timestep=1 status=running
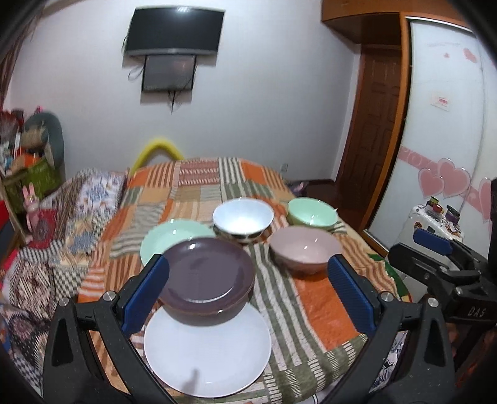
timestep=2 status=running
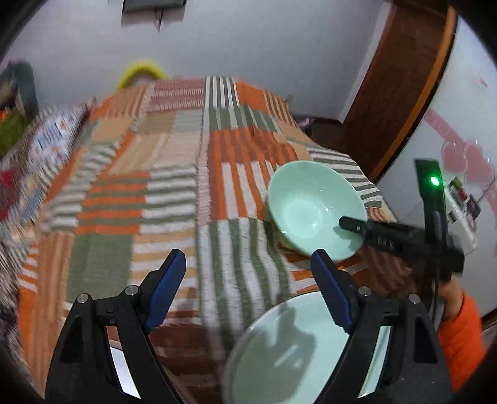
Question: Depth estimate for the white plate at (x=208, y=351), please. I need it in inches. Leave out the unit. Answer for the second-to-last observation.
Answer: 8.6

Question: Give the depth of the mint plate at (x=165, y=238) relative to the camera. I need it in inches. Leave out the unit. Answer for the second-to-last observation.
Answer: 16.8

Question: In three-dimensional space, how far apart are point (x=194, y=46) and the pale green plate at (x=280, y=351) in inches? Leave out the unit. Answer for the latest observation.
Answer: 58.7

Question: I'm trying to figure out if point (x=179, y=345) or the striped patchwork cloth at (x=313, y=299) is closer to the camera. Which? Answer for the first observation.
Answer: point (x=179, y=345)

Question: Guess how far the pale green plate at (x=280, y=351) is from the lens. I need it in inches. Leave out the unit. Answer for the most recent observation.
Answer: 5.6

